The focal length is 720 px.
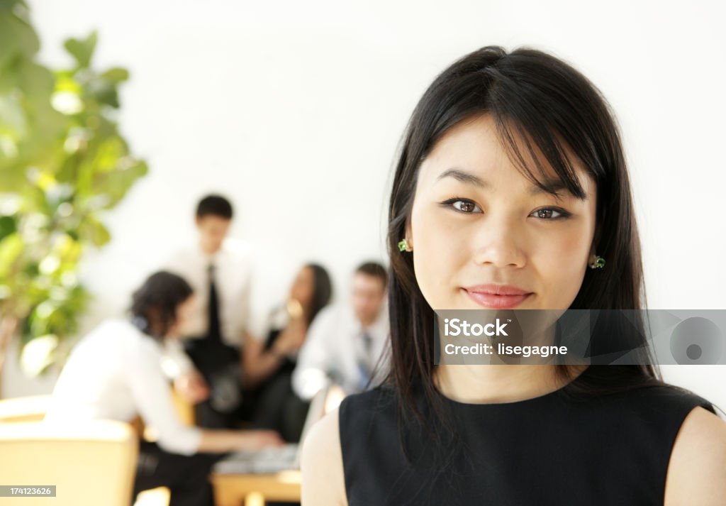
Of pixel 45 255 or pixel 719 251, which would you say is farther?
pixel 45 255

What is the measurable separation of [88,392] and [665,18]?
2.06 meters

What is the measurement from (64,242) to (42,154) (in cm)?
63

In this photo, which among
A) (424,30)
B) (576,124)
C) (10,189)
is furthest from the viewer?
(424,30)

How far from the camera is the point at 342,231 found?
168 inches

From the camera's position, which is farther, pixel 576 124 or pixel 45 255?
pixel 45 255

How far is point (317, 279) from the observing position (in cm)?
395

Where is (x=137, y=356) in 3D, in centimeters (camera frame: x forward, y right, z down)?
(247, -77, 36)

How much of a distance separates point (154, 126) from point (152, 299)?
6.86 feet

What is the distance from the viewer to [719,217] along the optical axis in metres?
1.33

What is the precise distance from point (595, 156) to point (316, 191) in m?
3.66

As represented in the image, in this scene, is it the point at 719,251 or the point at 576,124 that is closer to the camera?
the point at 576,124

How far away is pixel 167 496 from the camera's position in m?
2.46

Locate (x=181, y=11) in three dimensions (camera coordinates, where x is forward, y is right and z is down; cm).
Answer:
(443, -112, -148)

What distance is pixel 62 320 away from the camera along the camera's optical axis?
3.56 m

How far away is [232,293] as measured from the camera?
4055 millimetres

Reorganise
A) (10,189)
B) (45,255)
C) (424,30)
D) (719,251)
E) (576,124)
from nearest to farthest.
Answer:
(576,124), (719,251), (10,189), (45,255), (424,30)

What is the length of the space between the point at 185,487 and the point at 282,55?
2.72 metres

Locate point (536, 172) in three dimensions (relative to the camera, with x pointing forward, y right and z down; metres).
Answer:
(0.67, 0.16, -0.08)

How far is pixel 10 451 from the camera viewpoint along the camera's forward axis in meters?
1.48

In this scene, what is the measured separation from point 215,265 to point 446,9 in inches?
73.8

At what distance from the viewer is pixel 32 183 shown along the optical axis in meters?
2.83

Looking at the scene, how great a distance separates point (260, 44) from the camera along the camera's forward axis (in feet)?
14.3
